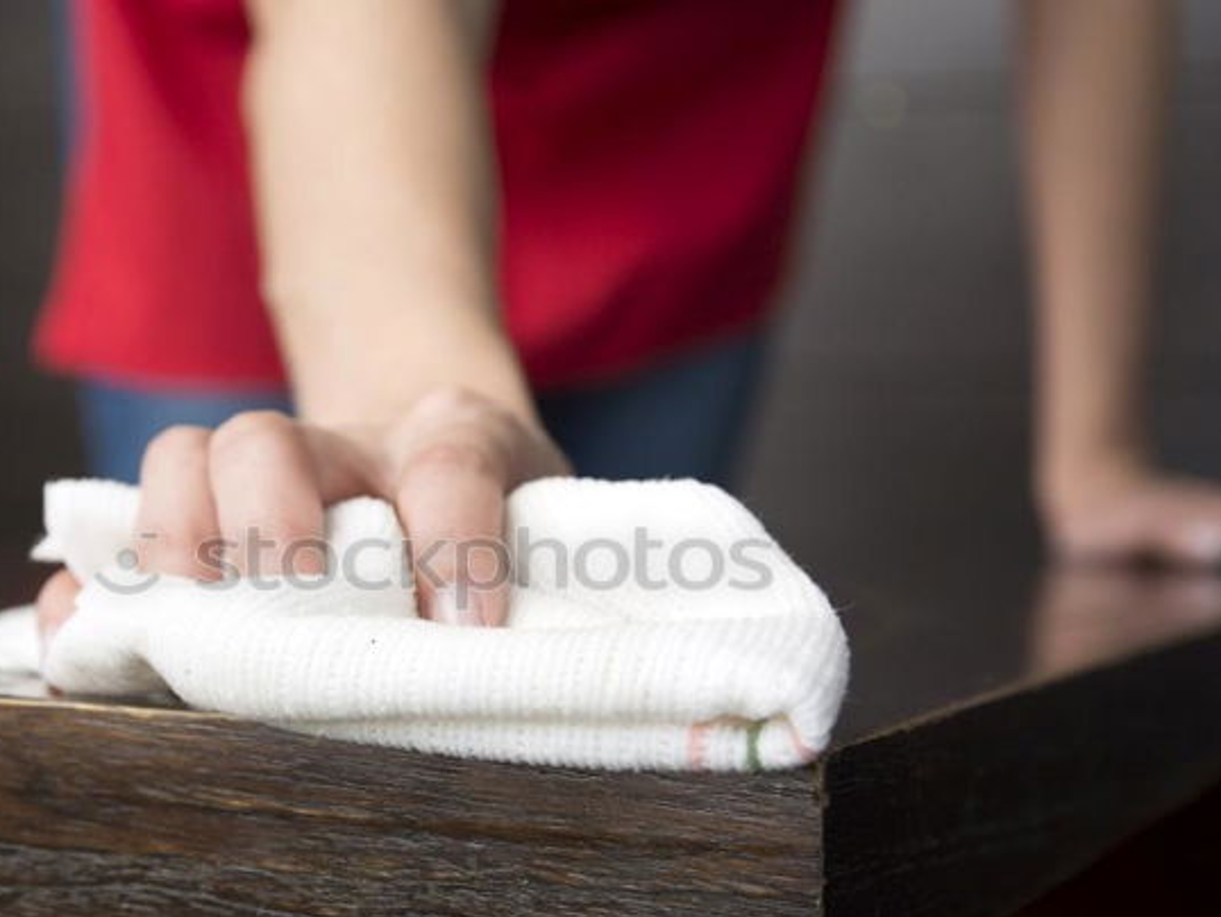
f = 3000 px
Q: Which is nearer to the camera, would you say: the folded white towel or the blue jeans?
A: the folded white towel
Q: Tell me the distance from the camera to the point at column 98, row 809. Give it in centimeters.
A: roughly 75.1 centimetres
Q: How far into the scene is the point at column 119, row 732, counting from the camera in centimeters?
A: roughly 74.3 centimetres
Q: I want to know how far the point at column 468, row 831 is from the camera. Give it in centimeters.
A: roughly 71.4 centimetres
Q: How far are the blue jeans located at column 577, row 418 and the folded white towel located at column 539, row 684 from each other in centimeters?
A: roughly 76.8 centimetres
